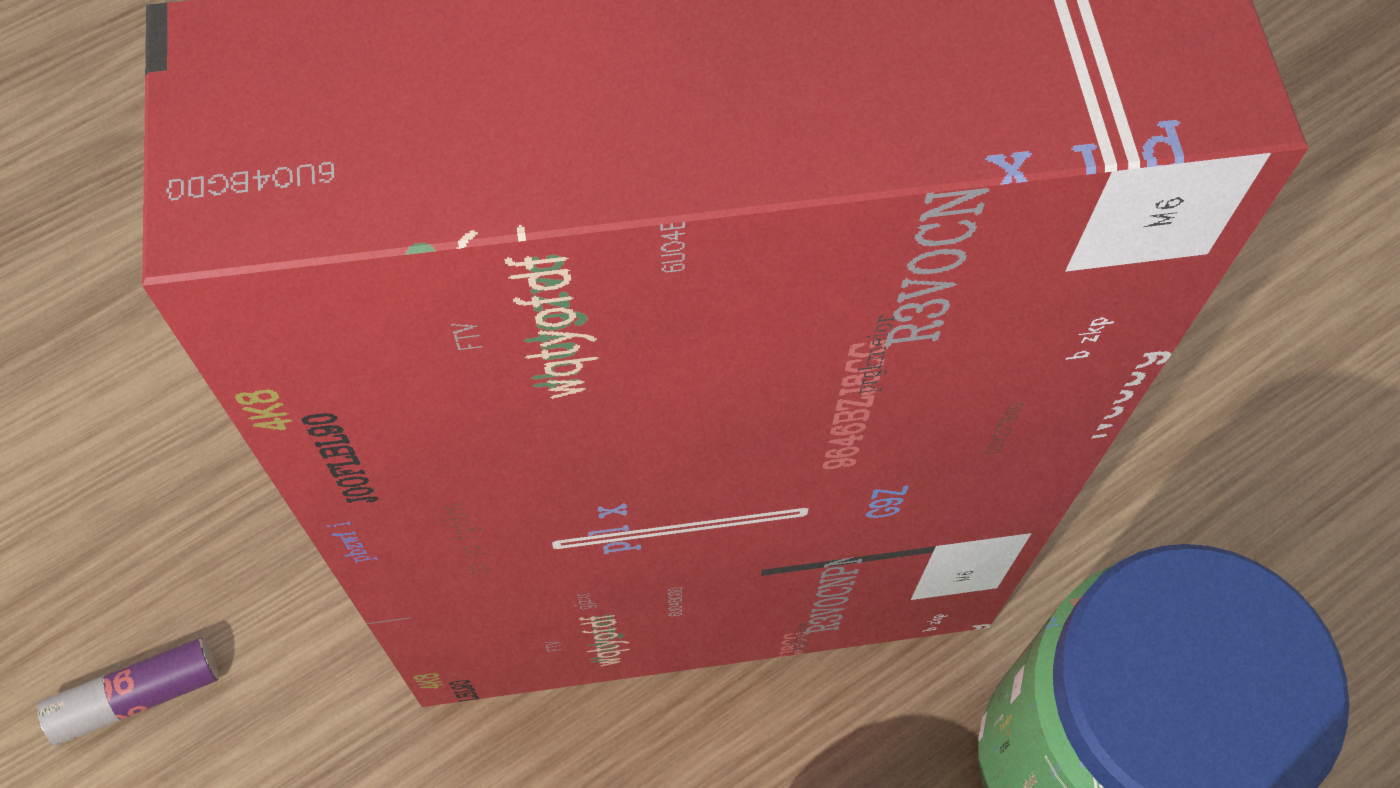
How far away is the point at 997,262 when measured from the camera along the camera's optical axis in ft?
0.820

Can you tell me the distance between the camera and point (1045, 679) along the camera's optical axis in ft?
1.228

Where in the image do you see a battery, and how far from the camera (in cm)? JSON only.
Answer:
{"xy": [127, 691], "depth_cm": 44.3}

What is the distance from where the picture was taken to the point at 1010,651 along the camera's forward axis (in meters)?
0.466

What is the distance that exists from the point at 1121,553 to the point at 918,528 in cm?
13.9

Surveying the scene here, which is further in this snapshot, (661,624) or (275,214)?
(661,624)

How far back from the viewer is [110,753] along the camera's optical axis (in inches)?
17.68

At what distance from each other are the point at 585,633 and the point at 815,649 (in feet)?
0.281

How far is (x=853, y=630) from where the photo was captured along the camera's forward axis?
448 millimetres

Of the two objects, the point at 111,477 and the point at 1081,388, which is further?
the point at 111,477

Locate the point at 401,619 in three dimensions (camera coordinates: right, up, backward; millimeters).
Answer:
(-75, -57, -376)

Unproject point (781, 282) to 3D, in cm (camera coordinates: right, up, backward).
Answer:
(1.3, 1.8, -24.5)

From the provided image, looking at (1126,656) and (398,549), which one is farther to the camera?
(1126,656)

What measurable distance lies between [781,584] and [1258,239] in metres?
0.247

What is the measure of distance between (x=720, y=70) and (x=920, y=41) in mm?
33

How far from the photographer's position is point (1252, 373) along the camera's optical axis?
0.509 metres

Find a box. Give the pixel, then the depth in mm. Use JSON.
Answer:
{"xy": [690, 298], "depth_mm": 246}

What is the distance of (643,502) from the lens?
12.86 inches

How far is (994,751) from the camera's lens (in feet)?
1.390
